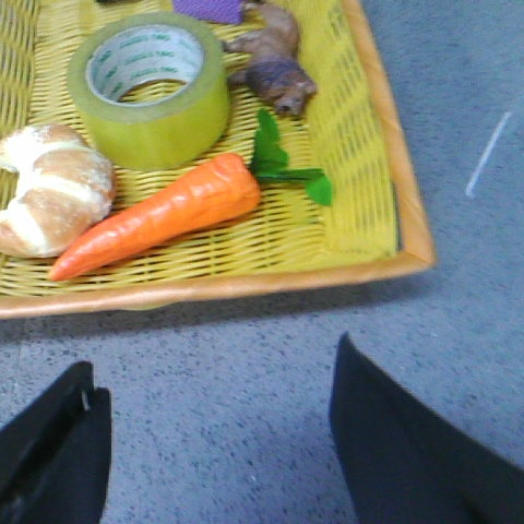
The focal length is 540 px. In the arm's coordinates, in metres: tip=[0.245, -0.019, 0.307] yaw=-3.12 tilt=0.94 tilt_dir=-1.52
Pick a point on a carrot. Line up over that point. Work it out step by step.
Carrot: pixel (217, 190)
Going straight down, the gripper lands at: (241, 520)
Gap right in the image: about -0.005 m
Gap up in the image: about 0.177 m
Image right, in the arm's axes = (cos(yaw), sin(yaw)) = (cos(-3.12), sin(-3.12)) = (-1.000, -0.022)
Image up, in the arm's axes = (-sin(yaw), cos(yaw)) = (0.022, -1.000)
Move = gap right * image right + gap up * image up = -0.005 * (-1.000, -0.022) + 0.177 * (0.022, -1.000) = (0.009, -0.177) m
New position = tip + move = (0.245, -0.019) + (0.009, -0.177) = (0.254, -0.196) m
Distance to move = sqrt(0.009^2 + (-0.177)^2) = 0.177 m
Already lined up (within 0.02 m)? 0.177 >= 0.02, so no
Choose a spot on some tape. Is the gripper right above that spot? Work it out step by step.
Tape: pixel (140, 49)
Going straight down, the gripper lands at: (241, 520)
Gap right in the image: about -0.060 m
Gap up in the image: about 0.315 m
Image right, in the arm's axes = (cos(yaw), sin(yaw)) = (cos(-3.12), sin(-3.12)) = (-1.000, -0.022)
Image up, in the arm's axes = (-sin(yaw), cos(yaw)) = (0.022, -1.000)
Move = gap right * image right + gap up * image up = -0.060 * (-1.000, -0.022) + 0.315 * (0.022, -1.000) = (0.067, -0.314) m
New position = tip + move = (0.245, -0.019) + (0.067, -0.314) = (0.312, -0.333) m
Distance to move = sqrt(0.067^2 + (-0.314)^2) = 0.321 m
Lined up (within 0.02 m)? 0.321 >= 0.02, so no
